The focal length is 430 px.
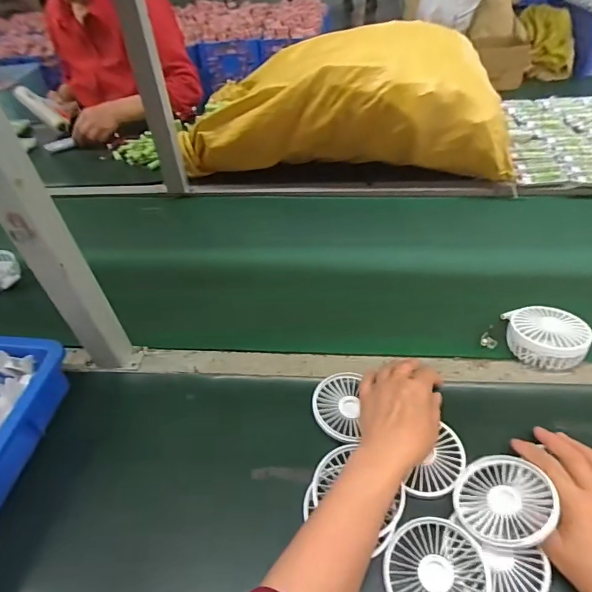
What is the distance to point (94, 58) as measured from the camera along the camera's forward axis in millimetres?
1197

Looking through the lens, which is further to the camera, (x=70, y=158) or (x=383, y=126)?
(x=70, y=158)

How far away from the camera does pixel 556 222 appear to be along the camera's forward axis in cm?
80.9

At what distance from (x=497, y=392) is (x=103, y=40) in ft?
4.267

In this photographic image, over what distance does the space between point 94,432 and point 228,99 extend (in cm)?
84.2

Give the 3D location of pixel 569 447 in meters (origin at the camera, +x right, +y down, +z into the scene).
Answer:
(0.274, 0.152, 0.433)

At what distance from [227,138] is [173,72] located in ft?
1.547

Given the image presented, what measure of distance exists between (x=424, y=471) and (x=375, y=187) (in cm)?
57.0

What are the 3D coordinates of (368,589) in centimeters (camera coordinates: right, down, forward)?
(6.5, 26.3, 38.8)

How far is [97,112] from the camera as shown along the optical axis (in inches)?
45.72

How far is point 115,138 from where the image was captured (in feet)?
3.410

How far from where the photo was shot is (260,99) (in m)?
0.819

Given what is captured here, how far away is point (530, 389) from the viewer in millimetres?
508

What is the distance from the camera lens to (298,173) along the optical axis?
0.944 m

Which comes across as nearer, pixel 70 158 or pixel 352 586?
pixel 352 586

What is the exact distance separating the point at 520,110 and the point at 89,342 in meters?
1.066

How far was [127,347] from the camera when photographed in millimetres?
576

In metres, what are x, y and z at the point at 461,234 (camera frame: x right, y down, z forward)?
(0.321, -0.119, 0.838)

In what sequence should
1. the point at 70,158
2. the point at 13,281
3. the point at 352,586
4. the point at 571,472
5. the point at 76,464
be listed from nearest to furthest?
1. the point at 352,586
2. the point at 571,472
3. the point at 76,464
4. the point at 13,281
5. the point at 70,158

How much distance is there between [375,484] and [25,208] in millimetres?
416

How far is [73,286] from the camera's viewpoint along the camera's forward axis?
49.4 centimetres

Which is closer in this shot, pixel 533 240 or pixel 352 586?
pixel 352 586

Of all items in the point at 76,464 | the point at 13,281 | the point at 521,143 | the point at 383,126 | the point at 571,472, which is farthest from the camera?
the point at 521,143
